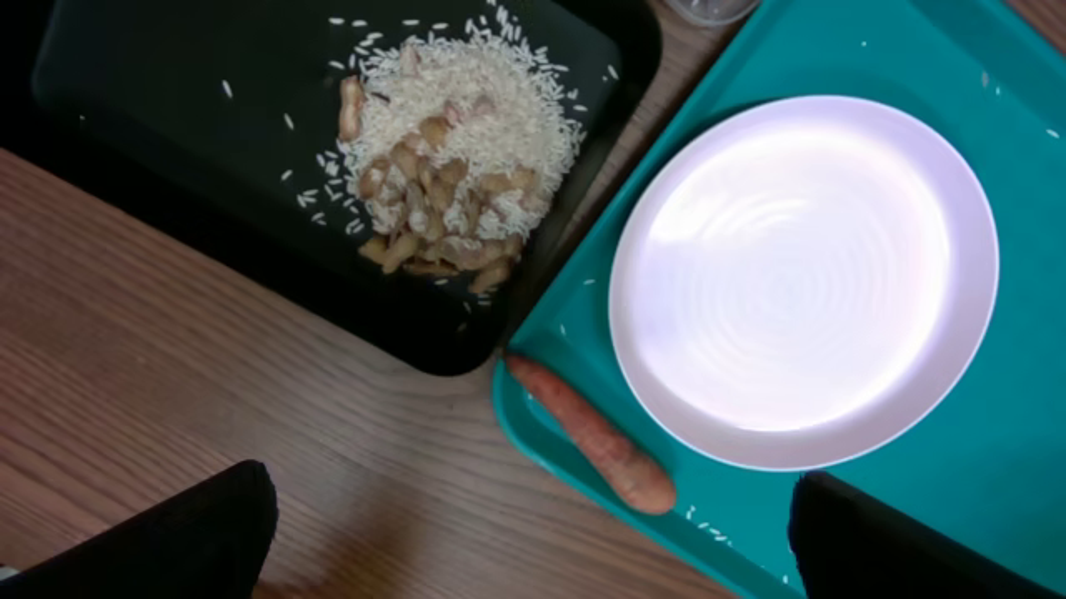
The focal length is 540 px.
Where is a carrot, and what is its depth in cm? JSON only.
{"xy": [593, 453], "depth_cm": 27.7}
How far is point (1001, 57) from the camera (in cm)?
24.7
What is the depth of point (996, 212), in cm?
27.0
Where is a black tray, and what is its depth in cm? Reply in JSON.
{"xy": [150, 100], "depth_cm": 26.0}
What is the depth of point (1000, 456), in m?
0.30
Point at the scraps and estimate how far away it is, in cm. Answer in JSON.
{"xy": [443, 158], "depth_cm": 25.1}
